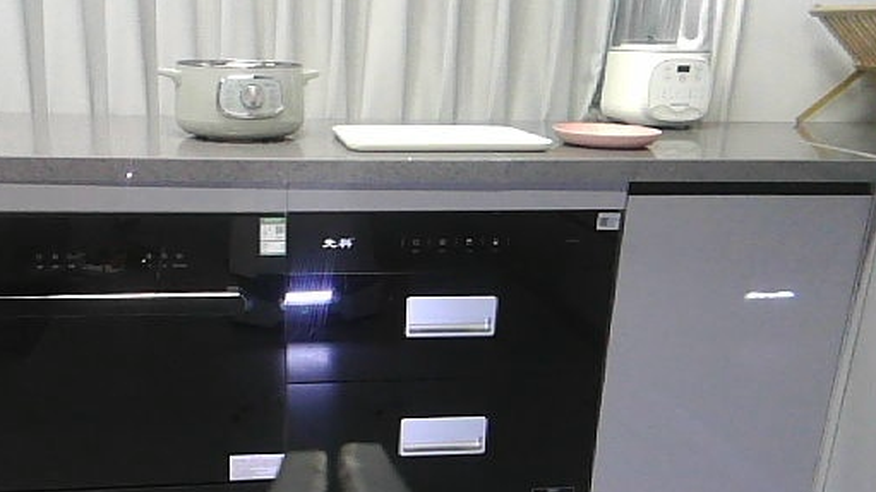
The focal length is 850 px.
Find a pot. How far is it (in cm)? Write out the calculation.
Pixel: (234, 100)
Opposite edges: (238, 60), (238, 139)
Apparent size = 139 - 60 = 79 px
Real size: about 14.0 cm
Depth = focal length * real size / apparent size = 850 * 14.0 / 79 = 150.6 cm
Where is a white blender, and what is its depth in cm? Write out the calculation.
Pixel: (657, 83)
Opposite edges: (610, 35), (711, 45)
Apparent size = sqrt((711 - 610)^2 + (45 - 35)^2) = 101 px
Real size: about 22.1 cm
Depth = focal length * real size / apparent size = 850 * 22.1 / 101 = 186.0 cm
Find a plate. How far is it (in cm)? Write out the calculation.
Pixel: (588, 134)
Opposite edges: (555, 133), (656, 138)
Apparent size = sqrt((656 - 555)^2 + (138 - 133)^2) = 101 px
Real size: about 17.8 cm
Depth = focal length * real size / apparent size = 850 * 17.8 / 101 = 149.8 cm
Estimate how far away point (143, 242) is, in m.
1.387
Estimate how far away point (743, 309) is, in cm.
154.4
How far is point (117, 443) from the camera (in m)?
1.486
